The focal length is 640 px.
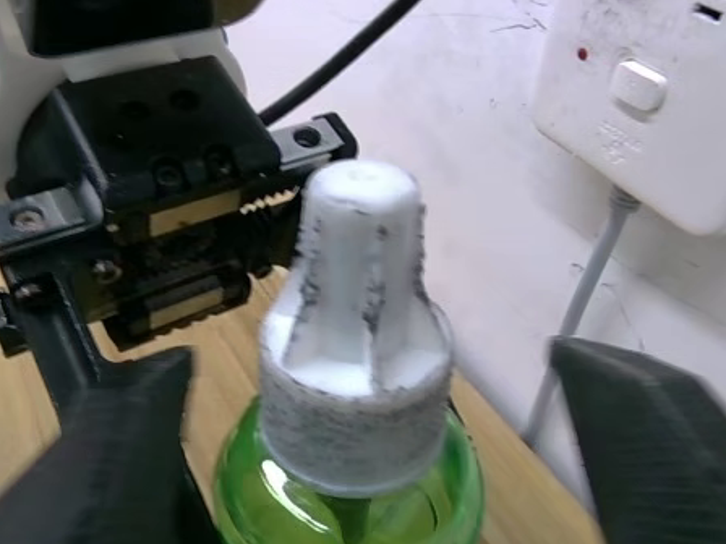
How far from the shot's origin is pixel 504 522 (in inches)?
12.72

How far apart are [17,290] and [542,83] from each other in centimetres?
24.4

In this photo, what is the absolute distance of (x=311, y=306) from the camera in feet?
0.286

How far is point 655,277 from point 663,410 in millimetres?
245

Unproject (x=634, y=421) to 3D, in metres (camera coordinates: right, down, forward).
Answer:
(0.035, 0.019, 0.082)

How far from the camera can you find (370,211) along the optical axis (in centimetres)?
7.8

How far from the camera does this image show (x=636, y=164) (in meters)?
0.257

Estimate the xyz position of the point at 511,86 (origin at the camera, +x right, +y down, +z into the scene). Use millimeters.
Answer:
(80, -101, 352)

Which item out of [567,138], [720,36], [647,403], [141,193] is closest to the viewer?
[647,403]

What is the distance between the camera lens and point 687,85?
22.6cm

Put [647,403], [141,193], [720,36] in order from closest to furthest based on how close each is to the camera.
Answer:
[647,403]
[141,193]
[720,36]

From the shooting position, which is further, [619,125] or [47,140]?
[619,125]

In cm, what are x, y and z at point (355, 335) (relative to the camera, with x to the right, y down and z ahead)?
(-0.1, 0.9, 8.6)

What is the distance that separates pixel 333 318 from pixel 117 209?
52mm

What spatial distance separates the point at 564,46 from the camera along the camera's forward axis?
0.870ft

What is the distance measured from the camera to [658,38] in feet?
0.751

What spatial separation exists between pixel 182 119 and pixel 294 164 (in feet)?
0.082

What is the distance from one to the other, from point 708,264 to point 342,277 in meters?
0.242

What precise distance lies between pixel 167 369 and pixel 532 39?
290 millimetres

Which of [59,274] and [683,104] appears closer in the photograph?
[59,274]

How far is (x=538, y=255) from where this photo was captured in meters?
0.374

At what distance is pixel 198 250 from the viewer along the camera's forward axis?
0.141 metres

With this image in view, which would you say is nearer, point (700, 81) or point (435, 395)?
point (435, 395)
